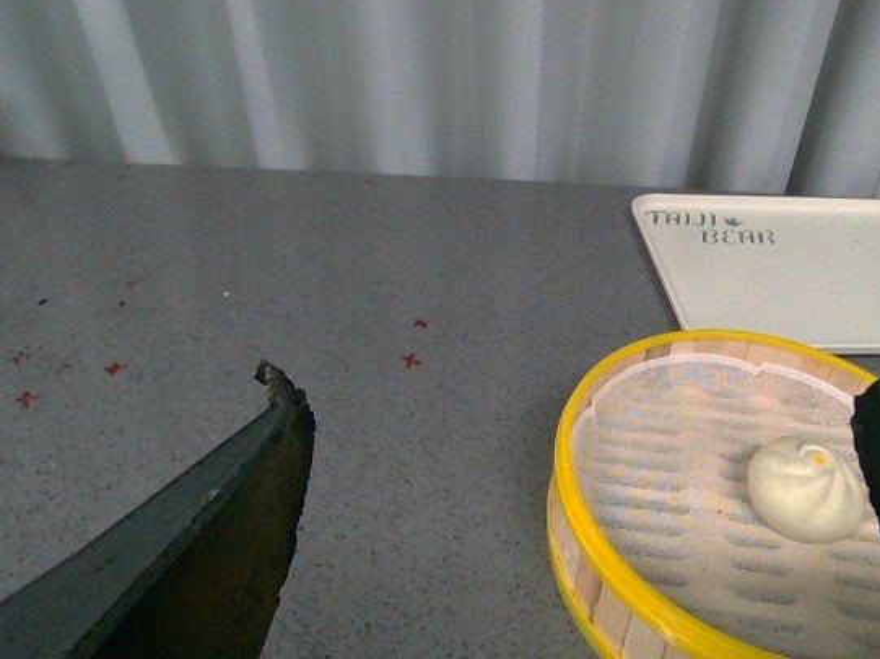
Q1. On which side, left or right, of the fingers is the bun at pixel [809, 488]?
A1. right

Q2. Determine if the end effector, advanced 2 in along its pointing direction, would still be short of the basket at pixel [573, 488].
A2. yep

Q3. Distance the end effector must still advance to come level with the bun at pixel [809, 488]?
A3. 15.5 cm

